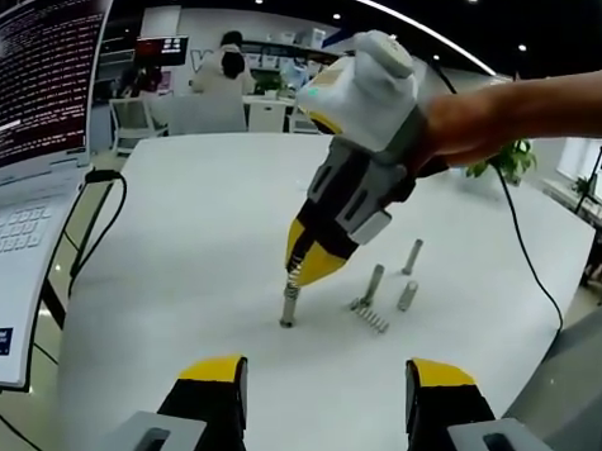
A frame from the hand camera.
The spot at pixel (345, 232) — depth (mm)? Approx. 201 mm
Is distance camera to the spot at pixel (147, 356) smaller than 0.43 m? Yes
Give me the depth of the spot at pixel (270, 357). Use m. Approx. 0.24 m
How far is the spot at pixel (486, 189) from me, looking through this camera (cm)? Approx. 86 cm
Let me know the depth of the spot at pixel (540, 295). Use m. Approx. 0.35 m
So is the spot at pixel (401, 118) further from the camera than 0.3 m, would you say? No
